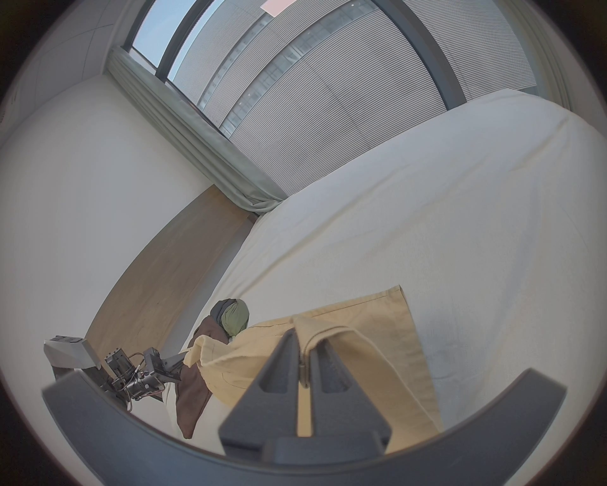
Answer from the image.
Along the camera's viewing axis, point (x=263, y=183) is 1.146 m out.
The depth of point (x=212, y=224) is 1.067 m.
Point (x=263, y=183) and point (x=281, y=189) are 0.161 m apart.
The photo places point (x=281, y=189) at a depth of 1.251 m.
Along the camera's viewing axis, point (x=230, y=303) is 0.532 m out.
